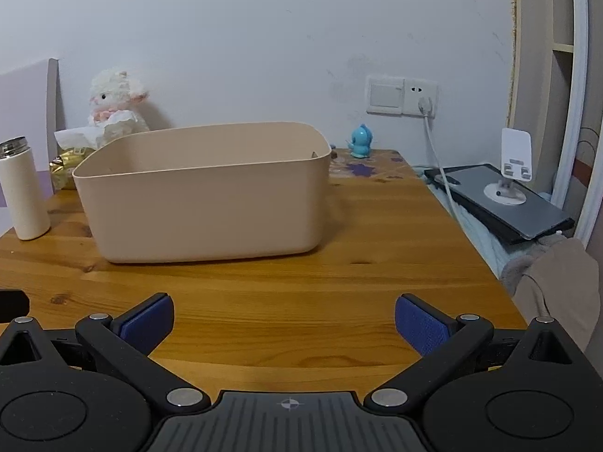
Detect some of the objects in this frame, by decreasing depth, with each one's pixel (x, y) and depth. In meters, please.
1. white power plug: [425, 106], 0.735 m
2. white wall socket: [414, 89], 0.734 m
3. blue figurine: [361, 138], 0.712 m
4. white plush toy: [112, 91], 0.650 m
5. gold foil bag: [61, 168], 0.605 m
6. white phone stand: [516, 163], 0.563 m
7. beige cloth: [561, 284], 0.434 m
8. beige plastic bin: [251, 190], 0.339 m

